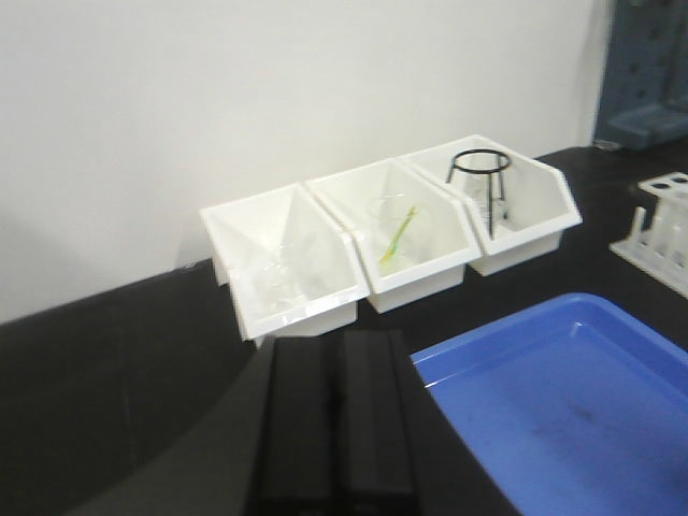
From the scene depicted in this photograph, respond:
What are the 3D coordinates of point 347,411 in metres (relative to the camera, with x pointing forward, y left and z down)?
(0.088, -0.002, 0.029)

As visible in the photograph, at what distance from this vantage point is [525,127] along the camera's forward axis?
100.0 cm

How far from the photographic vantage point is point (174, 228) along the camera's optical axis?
0.809 meters

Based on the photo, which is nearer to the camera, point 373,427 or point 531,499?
point 373,427

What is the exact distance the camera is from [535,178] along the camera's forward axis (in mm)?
769

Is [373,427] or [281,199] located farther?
[281,199]

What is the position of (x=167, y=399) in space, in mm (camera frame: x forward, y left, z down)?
(609, 189, 185)

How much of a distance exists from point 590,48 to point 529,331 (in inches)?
24.84

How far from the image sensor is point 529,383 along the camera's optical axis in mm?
567

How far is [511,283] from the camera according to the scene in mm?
716

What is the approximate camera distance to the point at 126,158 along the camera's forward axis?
2.413 ft

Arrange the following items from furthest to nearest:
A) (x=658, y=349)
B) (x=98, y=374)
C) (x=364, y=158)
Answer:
(x=364, y=158) → (x=98, y=374) → (x=658, y=349)

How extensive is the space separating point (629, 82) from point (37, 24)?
0.990 meters

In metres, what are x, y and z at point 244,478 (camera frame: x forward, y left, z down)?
(0.069, 0.011, 0.031)

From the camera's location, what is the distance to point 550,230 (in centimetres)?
71.4

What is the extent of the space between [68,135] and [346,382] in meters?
0.710

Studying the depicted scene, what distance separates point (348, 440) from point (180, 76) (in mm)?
713

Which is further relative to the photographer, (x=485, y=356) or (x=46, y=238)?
(x=46, y=238)

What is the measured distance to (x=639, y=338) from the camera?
1.872ft

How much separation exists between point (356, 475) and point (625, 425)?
0.533 metres

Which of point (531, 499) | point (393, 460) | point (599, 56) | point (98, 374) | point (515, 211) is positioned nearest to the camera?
point (393, 460)

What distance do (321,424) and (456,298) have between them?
636mm

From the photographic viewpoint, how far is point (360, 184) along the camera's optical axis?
82.9 cm
